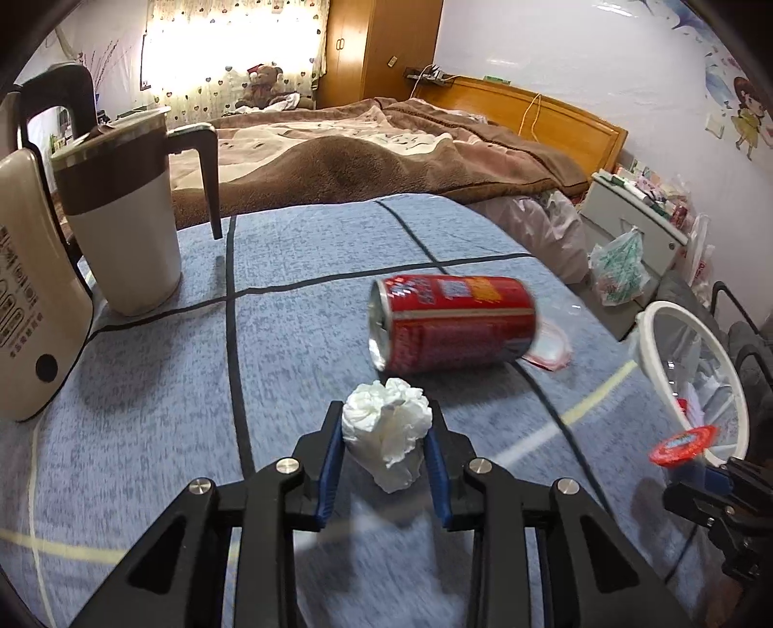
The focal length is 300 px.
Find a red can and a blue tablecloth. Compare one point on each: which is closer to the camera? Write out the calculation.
Red can: at (454, 321), depth ≈ 13.4 cm
Blue tablecloth: at (299, 329), depth ≈ 17.2 cm
Depths: 13.4 < 17.2
Closer: red can
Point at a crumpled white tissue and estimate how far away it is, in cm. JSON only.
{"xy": [386, 435], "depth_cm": 9.6}
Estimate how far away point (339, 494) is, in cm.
11.2
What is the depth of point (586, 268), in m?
0.817
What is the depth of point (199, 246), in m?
0.221
